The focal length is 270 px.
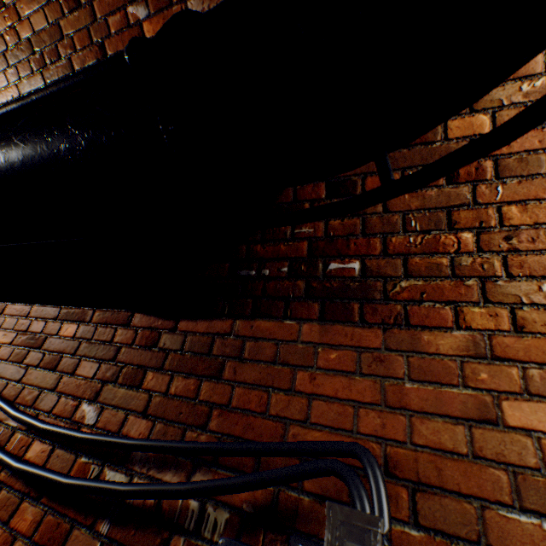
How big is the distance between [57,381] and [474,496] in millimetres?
1815

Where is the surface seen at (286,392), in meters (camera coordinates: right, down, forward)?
(0.05, 0.45, 1.02)

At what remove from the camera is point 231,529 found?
84cm

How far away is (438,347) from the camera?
92 cm

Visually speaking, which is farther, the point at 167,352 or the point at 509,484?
the point at 167,352

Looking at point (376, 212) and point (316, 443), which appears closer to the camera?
point (316, 443)

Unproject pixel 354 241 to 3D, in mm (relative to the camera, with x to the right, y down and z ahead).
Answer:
(347, -136, 1161)

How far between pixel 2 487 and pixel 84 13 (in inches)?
99.4

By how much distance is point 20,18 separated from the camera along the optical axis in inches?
71.1

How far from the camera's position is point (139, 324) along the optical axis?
1.44 m

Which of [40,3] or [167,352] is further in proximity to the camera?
[40,3]

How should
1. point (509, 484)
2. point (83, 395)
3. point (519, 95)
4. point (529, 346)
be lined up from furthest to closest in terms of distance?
point (83, 395) > point (519, 95) > point (529, 346) > point (509, 484)

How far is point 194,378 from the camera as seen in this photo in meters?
1.18

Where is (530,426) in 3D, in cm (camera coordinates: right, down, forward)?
(72, 43, 76)

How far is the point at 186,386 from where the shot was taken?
118 centimetres

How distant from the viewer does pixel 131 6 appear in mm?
1535

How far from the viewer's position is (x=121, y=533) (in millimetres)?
920

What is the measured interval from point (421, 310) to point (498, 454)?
441 mm

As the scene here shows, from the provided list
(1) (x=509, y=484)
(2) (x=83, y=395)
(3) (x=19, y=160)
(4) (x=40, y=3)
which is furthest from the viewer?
(4) (x=40, y=3)

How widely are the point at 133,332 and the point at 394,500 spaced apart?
1.31 meters

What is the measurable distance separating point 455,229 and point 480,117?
17.6 inches

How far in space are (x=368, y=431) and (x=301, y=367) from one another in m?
0.30

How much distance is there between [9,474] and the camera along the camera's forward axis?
1.19 meters
